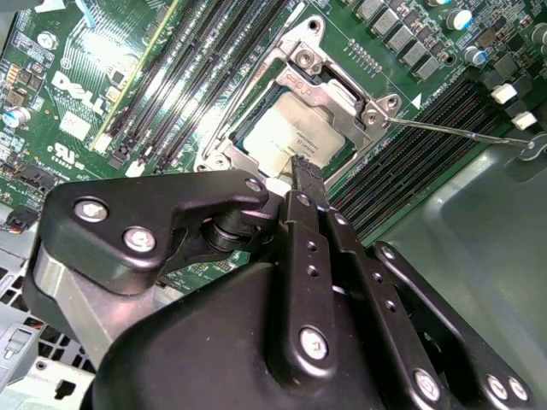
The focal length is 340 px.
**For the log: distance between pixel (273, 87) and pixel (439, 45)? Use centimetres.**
About 8.2 cm.

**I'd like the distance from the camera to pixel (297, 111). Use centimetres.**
About 16.9 cm.

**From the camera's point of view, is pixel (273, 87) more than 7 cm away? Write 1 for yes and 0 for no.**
1

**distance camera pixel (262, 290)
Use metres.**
About 0.080 m.

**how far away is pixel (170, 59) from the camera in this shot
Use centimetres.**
About 15.9 cm.

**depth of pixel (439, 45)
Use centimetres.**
About 16.0 cm.

